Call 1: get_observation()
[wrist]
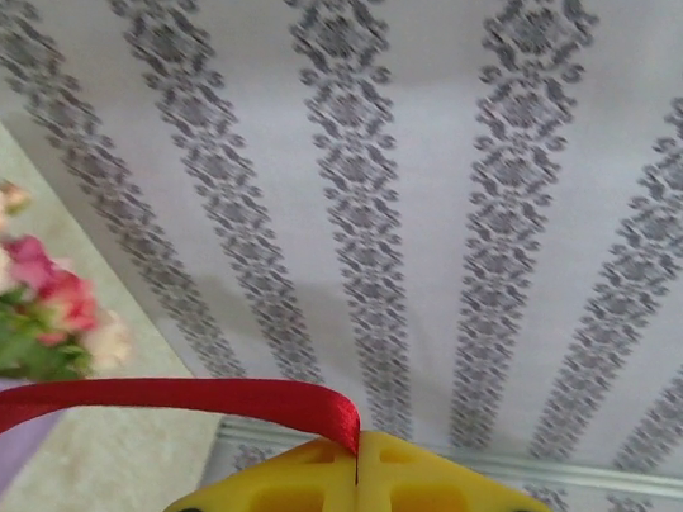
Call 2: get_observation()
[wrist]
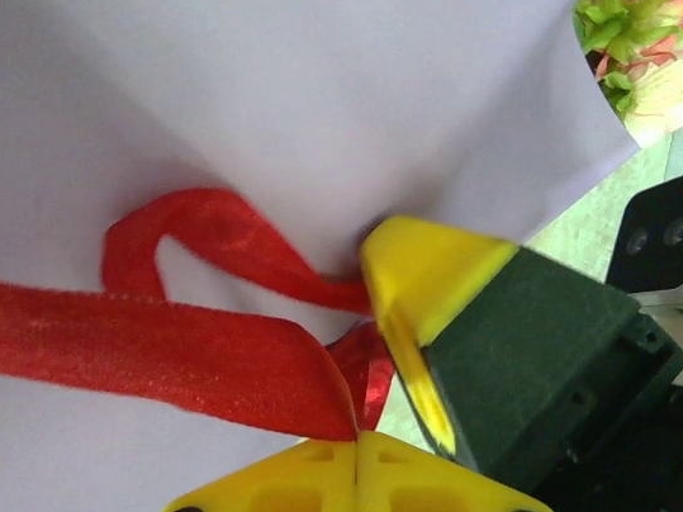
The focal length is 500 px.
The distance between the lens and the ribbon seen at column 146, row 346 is 9 cm.
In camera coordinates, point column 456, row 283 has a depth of 12 cm.
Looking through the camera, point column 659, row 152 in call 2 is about 50 cm away.
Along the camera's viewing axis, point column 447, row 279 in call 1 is 54 cm out.
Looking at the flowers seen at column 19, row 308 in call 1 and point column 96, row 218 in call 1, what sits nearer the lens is the flowers seen at column 19, row 308 in call 1.
